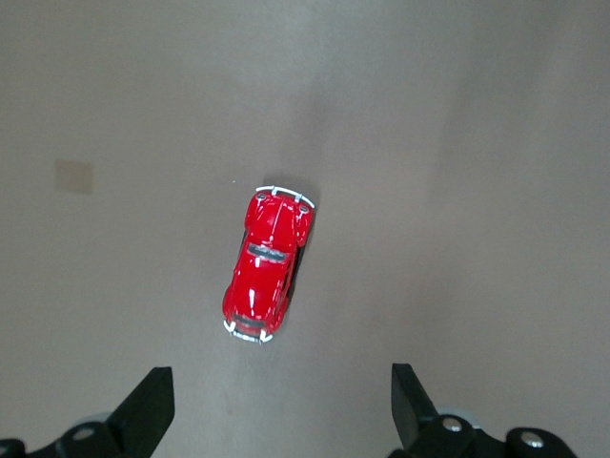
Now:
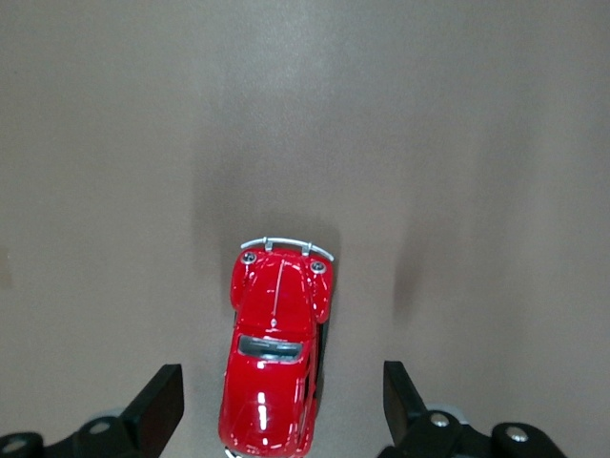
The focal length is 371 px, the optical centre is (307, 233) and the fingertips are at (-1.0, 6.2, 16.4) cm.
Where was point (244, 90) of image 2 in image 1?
[274, 87]
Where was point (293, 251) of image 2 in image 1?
[289, 197]
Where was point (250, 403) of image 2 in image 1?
[247, 285]
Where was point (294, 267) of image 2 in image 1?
[289, 208]
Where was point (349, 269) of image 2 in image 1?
[323, 217]
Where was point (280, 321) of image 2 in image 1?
[275, 238]
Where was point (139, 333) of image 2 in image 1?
[177, 238]
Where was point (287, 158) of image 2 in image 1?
[294, 137]
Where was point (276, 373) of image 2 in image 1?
[267, 268]
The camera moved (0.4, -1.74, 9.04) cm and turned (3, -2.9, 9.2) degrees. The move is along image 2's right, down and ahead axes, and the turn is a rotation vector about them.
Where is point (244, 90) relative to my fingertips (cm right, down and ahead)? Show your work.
Match in image 1: (274, 87)
Lens distortion: small
Corrected for the turn = (274, 87) rotated by (-3, 2.9, -9.2) degrees = (272, 115)
Parallax in x = 272 - 244 = 28 px
Pixels from centre = 272 - 307 = -35 px
Depth = (focal length · move right - pixels from centre · move ahead) / parallax = (371 · 0.4 - (-35) · 9.04) / 28 = (148.4 - (-316.4)) / 28 = 464.8 / 28 = 16.6 cm
Right of the camera = (x - centre x) · depth / focal length = (244 - 307) · 16.6 / 371 = -2.8 cm
Down from the camera = (y - centre y) · depth / focal length = (90 - 233) · 16.6 / 371 = -6.4 cm
From the fingertips = (right, down, depth) - fingertips = (-2.8, -6.4, 16.6) - (-1.0, 6.2, 16.4) = (-1.8, -12.6, 0.2) cm
If I closed now, would that point be between the fingertips? no
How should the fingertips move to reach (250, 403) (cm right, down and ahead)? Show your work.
Match in image 1: (247, 285)
Lens distortion: small
Corrected for the turn = (247, 285) rotated by (-3, 2.9, -9.2) degrees = (276, 312)
Parallax in y = 312 - 403 = -91 px
Pixels from centre = 312 - 233 = 79 px
Depth = (focal length · move down - pixels from centre · move ahead) / parallax = (371 · (-1.74) - 79 · 9.04) / (-91) = (-645.54 - 714.16) / (-91) = -1359.7 / (-91) = 14.9 cm
Right of the camera = (x - centre x) · depth / focal length = (250 - 307) · 14.9 / 371 = -2.3 cm
Down from the camera = (y - centre y) · depth / focal length = (403 - 233) · 14.9 / 371 = 6.8 cm
From the fingertips = (right, down, depth) - fingertips = (-2.3, 6.8, 14.9) - (-1.0, 6.2, 16.4) = (-1.3, 0.6, -1.5) cm
If I closed now, would that point be between the fingertips? yes
